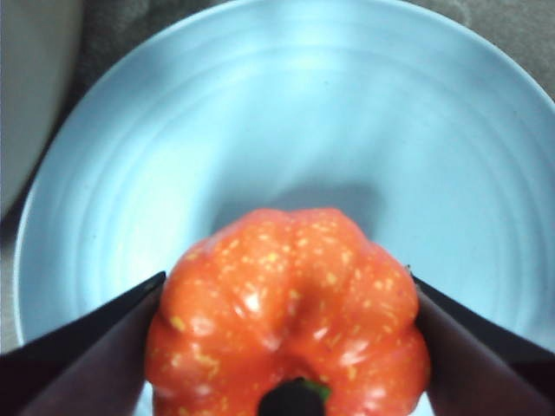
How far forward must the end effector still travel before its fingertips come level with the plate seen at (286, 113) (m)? 0.039 m
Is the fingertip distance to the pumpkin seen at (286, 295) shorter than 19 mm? nope
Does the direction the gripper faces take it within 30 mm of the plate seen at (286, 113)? nope
